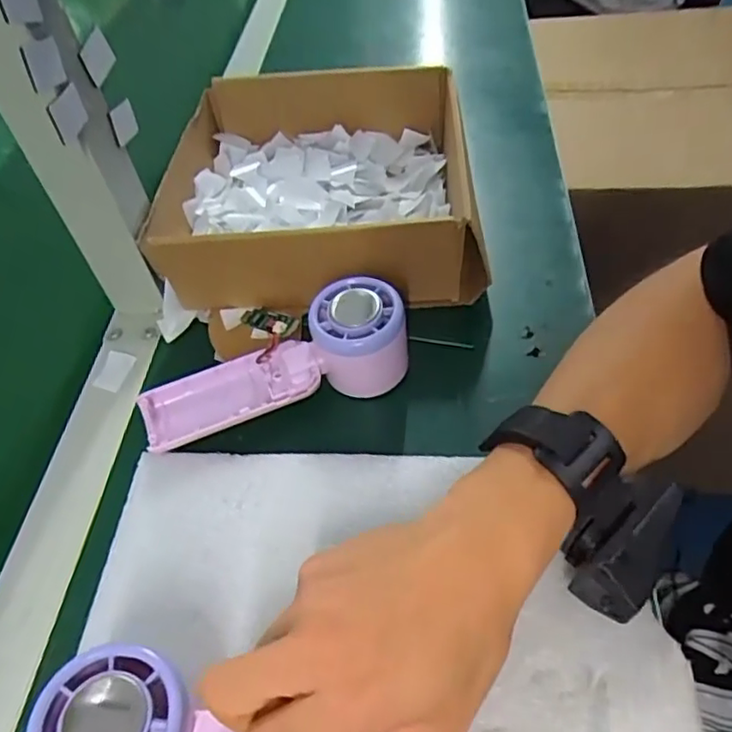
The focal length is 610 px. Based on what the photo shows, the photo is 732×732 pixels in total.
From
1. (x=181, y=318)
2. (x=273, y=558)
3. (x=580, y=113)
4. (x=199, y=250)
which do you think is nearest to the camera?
(x=273, y=558)

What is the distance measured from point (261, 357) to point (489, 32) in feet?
1.74

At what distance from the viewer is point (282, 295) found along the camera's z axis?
16.67 inches

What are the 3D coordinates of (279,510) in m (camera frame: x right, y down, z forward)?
(-0.047, 0.079, 0.331)

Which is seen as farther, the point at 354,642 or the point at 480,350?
the point at 480,350

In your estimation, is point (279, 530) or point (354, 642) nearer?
point (354, 642)

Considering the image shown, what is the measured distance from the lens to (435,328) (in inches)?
16.29

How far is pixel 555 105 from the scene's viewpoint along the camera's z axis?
0.72m

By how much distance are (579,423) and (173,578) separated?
21.7cm

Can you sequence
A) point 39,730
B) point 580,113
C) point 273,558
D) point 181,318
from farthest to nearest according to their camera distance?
point 580,113 > point 181,318 > point 273,558 > point 39,730

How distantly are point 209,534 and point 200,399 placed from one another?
8.7 cm

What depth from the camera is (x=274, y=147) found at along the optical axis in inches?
20.17

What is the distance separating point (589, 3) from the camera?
3.550ft

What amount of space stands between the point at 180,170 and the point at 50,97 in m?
0.15

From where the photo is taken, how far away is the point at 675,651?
0.888 feet

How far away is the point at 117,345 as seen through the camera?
0.43 m

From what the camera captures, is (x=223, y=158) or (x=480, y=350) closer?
(x=480, y=350)

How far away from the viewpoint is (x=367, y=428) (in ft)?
1.25

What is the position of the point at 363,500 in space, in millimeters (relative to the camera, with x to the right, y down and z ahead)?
(-2, 73, 329)

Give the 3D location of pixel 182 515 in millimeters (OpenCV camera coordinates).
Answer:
(-101, 82, 335)

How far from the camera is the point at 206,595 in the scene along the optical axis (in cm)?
30.7

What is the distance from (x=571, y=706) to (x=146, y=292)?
360mm

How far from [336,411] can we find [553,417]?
0.15 meters
